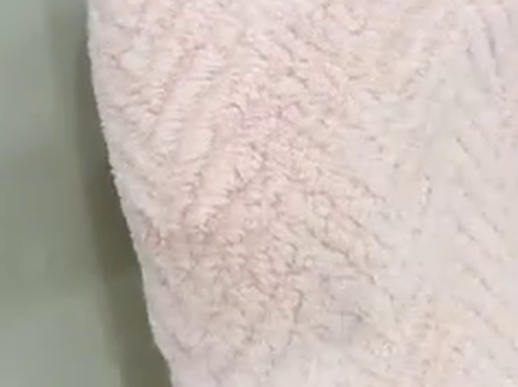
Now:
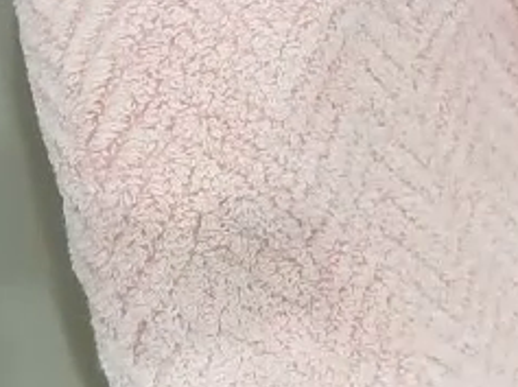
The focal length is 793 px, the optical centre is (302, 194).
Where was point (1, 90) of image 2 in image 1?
[62, 139]
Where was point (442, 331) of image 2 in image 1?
out of view
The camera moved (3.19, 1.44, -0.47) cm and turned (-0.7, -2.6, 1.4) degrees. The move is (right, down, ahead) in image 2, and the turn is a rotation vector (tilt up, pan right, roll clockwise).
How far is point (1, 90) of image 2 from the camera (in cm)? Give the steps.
Same point in image 1: (62, 139)
Lens distortion: too large to triangulate
Depth by eye ~ 22.4 cm
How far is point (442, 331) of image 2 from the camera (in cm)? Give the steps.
Same point in image 1: out of view, so can't triangulate
Depth by eye ~ 24.6 cm
